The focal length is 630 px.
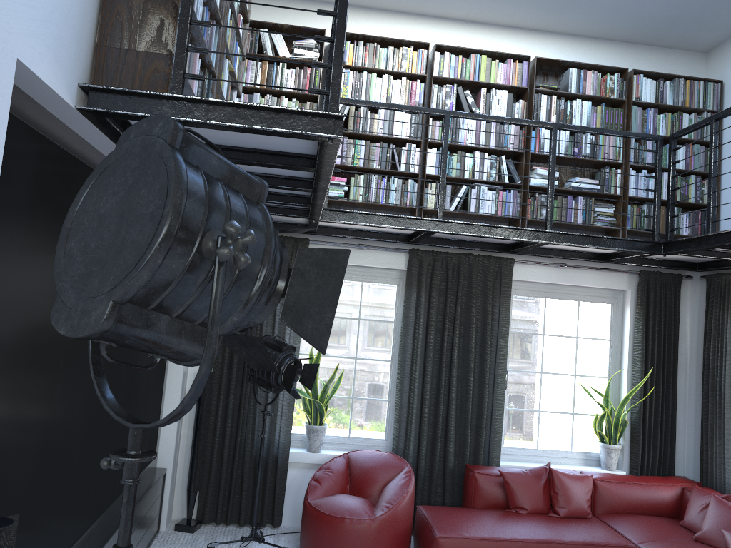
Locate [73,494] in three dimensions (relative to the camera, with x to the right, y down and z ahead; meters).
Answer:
(-1.38, 1.16, 2.98)

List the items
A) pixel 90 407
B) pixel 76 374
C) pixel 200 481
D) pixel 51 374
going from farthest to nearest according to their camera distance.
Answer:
1. pixel 200 481
2. pixel 90 407
3. pixel 76 374
4. pixel 51 374

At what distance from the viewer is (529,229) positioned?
469 centimetres

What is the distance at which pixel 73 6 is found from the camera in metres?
2.14

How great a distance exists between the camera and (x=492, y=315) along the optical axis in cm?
550

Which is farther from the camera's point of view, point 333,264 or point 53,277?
point 53,277

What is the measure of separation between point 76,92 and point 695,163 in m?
5.21

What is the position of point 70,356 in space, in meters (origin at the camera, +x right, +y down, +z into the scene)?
(-1.29, 0.47, 2.76)

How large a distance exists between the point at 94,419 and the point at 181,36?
199 cm

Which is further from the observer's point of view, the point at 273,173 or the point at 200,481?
the point at 200,481

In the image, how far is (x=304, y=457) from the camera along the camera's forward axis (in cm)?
524

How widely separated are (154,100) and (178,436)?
11.6ft

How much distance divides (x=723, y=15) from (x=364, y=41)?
3.02 meters

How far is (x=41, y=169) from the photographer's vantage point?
2.28 metres

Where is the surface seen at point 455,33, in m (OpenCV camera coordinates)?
(0.82, -1.96, 5.77)

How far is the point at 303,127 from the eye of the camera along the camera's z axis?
234cm

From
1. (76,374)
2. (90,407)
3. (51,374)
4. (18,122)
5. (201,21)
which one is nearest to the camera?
(18,122)

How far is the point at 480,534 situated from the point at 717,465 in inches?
89.0

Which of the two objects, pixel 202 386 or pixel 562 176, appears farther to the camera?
pixel 562 176

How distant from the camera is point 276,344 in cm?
459

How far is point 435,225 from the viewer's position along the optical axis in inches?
183

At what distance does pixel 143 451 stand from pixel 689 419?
19.0 ft

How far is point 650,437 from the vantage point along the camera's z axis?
217 inches
